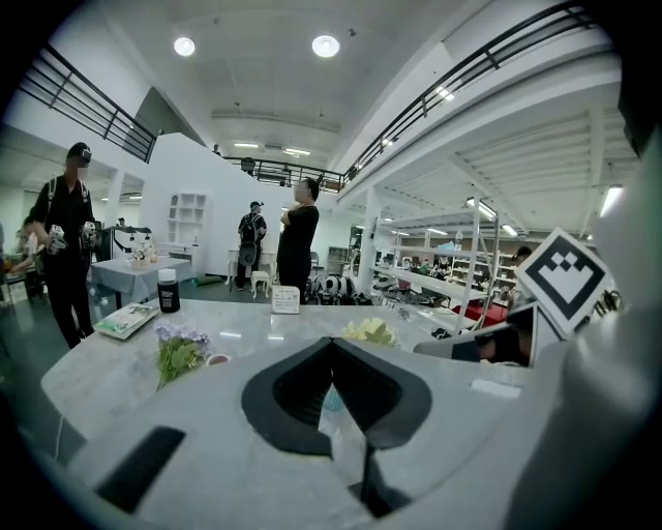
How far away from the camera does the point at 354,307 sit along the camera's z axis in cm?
80.1

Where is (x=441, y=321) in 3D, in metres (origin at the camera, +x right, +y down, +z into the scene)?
(1.222, 0.678, 1.466)

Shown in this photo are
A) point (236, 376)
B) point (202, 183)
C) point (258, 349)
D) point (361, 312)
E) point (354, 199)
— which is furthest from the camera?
point (354, 199)

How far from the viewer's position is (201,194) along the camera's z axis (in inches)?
105.23

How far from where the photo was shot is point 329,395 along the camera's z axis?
227 mm

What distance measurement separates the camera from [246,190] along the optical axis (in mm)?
3187

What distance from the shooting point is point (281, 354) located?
0.253 ft

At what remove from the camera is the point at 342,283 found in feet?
10.09

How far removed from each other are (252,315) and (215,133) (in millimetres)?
6868

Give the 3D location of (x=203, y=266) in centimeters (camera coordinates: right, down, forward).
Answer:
(-276.3, 13.1, 283.0)

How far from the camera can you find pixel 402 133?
2.30m

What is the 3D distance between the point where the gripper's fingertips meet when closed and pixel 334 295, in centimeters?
272.6

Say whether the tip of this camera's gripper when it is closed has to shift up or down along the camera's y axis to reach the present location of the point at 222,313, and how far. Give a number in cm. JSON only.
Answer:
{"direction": "down", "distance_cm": 15.6}

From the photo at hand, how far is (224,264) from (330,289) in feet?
7.69

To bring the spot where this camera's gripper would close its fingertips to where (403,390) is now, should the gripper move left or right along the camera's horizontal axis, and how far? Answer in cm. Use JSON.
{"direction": "right", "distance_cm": 2.0}

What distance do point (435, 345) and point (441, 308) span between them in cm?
238.7

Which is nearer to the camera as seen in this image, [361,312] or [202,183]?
[361,312]

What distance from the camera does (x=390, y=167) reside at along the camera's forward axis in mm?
2336

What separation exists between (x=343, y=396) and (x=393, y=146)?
296.2 centimetres

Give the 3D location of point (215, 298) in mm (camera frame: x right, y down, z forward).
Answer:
(-1867, 618, 2159)

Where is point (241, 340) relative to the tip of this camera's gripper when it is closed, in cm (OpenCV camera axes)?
(-27.9, 18.7, 29.5)

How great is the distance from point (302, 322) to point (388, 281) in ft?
8.10

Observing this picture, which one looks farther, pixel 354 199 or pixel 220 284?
pixel 354 199

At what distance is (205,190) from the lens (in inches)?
107.91

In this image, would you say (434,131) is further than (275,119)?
No

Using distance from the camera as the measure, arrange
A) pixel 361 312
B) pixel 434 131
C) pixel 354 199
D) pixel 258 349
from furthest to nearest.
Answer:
pixel 354 199 → pixel 434 131 → pixel 361 312 → pixel 258 349

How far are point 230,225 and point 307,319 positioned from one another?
11.105 ft
